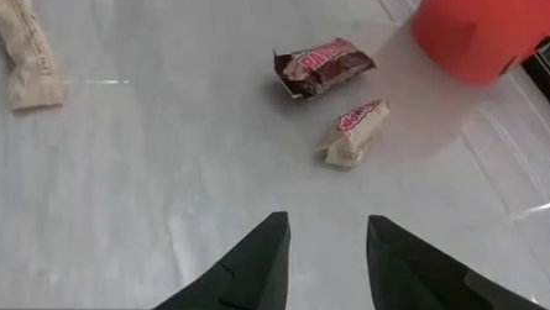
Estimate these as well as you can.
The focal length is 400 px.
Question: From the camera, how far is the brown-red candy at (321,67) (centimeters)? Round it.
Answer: 27 centimeters

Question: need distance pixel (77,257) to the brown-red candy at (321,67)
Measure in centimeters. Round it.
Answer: 18 centimeters

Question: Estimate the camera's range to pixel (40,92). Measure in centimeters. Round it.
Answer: 21 centimeters

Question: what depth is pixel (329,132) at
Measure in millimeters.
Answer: 260 millimeters

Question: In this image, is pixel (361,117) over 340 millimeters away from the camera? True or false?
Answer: False

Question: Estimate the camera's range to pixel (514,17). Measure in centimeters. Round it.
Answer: 31 centimeters

